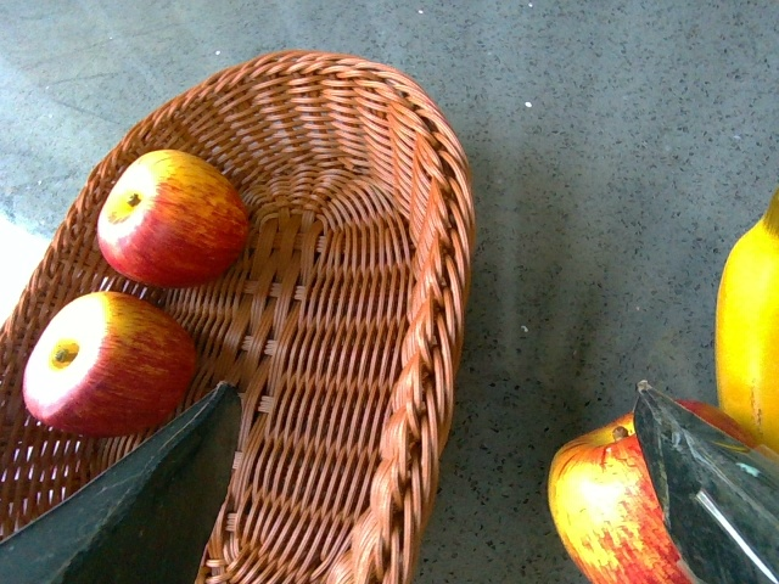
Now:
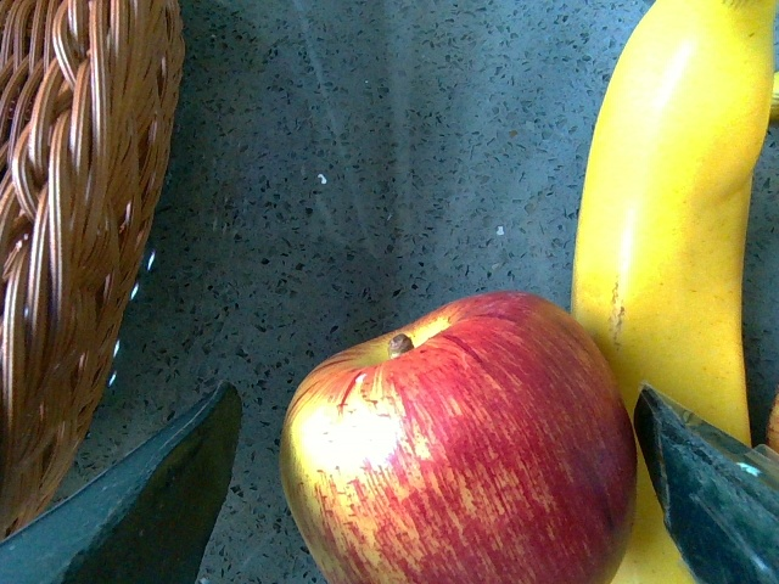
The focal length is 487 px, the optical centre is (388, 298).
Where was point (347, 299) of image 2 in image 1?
[553, 409]
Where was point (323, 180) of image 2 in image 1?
[525, 329]
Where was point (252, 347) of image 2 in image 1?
[490, 443]
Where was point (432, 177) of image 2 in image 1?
[601, 324]
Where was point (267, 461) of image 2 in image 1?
[510, 523]
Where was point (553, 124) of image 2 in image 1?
[682, 285]
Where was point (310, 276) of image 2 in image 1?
[525, 394]
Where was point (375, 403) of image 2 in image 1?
[625, 461]
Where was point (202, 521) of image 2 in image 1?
on the gripper
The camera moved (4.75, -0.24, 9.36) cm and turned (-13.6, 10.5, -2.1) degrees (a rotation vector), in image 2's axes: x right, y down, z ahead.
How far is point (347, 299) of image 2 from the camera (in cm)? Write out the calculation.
Match in image 1: (553, 409)
Lens distortion: small
With the camera's turn undone = (553, 409) rotated by (13.6, -10.5, 2.1) degrees = (453, 293)
Disparity in x = 453 - 347 = 106 px
Pixels from centre = 453 - 388 = 65 px
Depth = (focal length * move right - pixels from centre * move ahead) / disparity = (487 * 4.75 - 65 * 9.36) / 106 = (2313.25 - 608.4) / 106 = 1704.85 / 106 = 16.1 cm
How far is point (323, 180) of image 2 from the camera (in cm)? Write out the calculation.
Match in image 1: (525, 329)
Lens distortion: small
With the camera's turn undone = (525, 329) rotated by (13.6, -10.5, 2.1) degrees = (434, 216)
Disparity in x = 434 - 323 = 111 px
Pixels from centre = 434 - 388 = 46 px
Depth = (focal length * move right - pixels from centre * move ahead) / disparity = (487 * 4.75 - 46 * 9.36) / 111 = (2313.25 - 430.56) / 111 = 1882.69 / 111 = 17.0 cm
